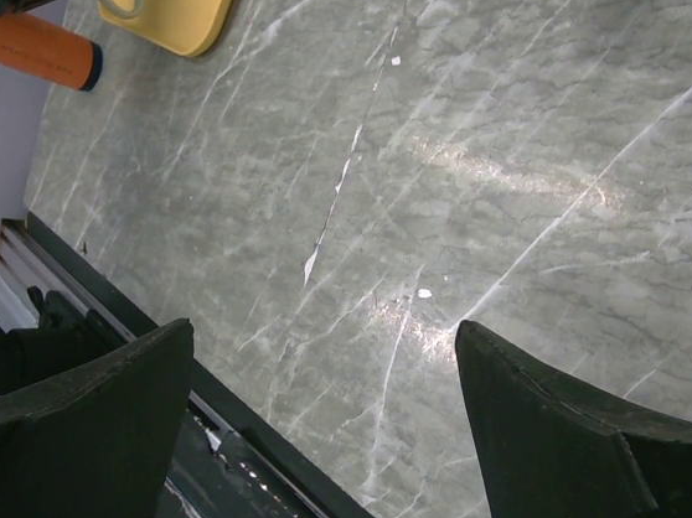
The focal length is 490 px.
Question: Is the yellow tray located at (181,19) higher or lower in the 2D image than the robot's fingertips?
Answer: In the 2D image, the yellow tray located at (181,19) appears higher than the robot's fingertips.

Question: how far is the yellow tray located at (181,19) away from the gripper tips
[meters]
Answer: Looks like 0.397 m.

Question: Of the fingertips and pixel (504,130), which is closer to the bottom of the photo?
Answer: The fingertips are closer to the bottom edge than pixel (504,130).

